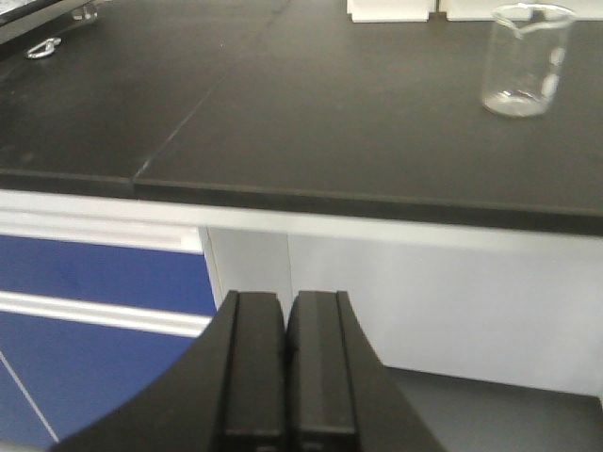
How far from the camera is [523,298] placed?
900 mm

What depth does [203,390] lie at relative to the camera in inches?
3.09

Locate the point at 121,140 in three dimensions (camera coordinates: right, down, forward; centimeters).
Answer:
(-18.2, -6.8, 50.3)

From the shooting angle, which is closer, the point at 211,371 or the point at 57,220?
the point at 211,371

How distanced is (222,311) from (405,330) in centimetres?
102.4

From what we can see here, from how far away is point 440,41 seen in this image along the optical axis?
69.6cm

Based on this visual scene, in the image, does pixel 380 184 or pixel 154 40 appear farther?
pixel 154 40

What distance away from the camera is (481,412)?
1.05 metres

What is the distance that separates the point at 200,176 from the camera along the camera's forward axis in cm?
42.9

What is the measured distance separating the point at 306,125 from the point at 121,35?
1.733ft

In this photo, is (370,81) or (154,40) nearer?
(370,81)

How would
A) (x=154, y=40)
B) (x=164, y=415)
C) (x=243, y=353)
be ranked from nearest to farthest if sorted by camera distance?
(x=164, y=415)
(x=243, y=353)
(x=154, y=40)

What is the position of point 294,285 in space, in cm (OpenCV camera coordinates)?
(0.9, 19.6, 111.6)

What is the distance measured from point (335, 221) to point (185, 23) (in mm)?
661

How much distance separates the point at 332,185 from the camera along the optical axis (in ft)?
1.32

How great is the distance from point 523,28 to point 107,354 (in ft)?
2.10

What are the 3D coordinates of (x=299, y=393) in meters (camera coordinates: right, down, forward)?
(0.001, 0.033, 0.083)

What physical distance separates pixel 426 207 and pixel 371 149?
9.5cm

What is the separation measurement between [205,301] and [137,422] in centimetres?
50.0

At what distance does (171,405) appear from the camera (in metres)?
0.07

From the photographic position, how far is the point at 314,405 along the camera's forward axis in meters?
0.08

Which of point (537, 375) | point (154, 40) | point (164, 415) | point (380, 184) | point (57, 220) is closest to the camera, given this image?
point (164, 415)

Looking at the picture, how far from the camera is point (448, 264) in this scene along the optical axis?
0.95m
